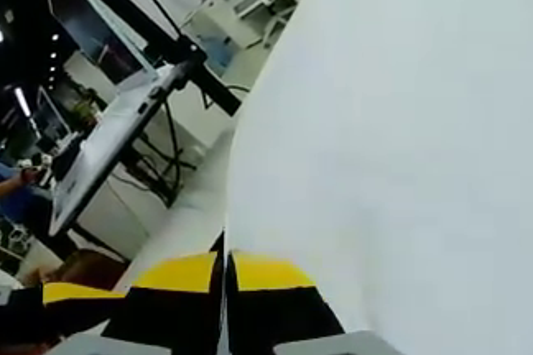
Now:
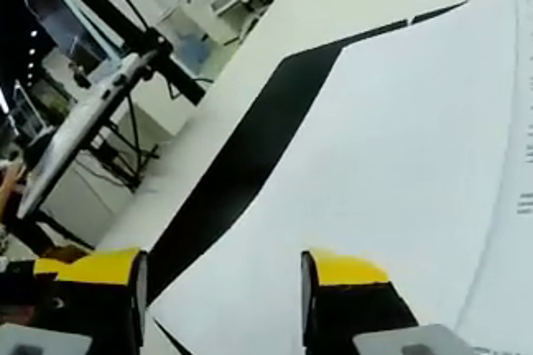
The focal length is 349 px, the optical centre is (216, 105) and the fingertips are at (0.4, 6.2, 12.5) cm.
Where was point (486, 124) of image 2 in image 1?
out of view
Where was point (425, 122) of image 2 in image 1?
[481, 144]
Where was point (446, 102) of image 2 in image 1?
[502, 123]
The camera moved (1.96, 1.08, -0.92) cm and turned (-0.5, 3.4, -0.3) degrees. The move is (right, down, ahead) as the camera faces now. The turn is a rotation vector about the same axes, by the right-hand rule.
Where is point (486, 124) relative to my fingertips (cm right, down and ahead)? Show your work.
Match in image 1: out of view, so can't triangulate
Depth ≈ 14.2 cm
Right of the camera ≈ 14.1 cm
Down from the camera ≈ 1.0 cm
Offset = (right, down, depth) − fingertips = (14.1, 1.0, 14.2) − (0.4, 6.2, 12.5) = (13.7, -5.2, 1.7) cm
Between the fingers? no
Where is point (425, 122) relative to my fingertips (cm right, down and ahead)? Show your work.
Match in image 1: (481, 144)
Lens distortion: too large to triangulate
Depth ≈ 18.2 cm
Right of the camera ≈ 12.5 cm
Down from the camera ≈ 1.0 cm
Offset = (right, down, depth) − fingertips = (12.5, 1.0, 18.2) − (0.4, 6.2, 12.5) = (12.1, -5.2, 5.7) cm
Between the fingers? no
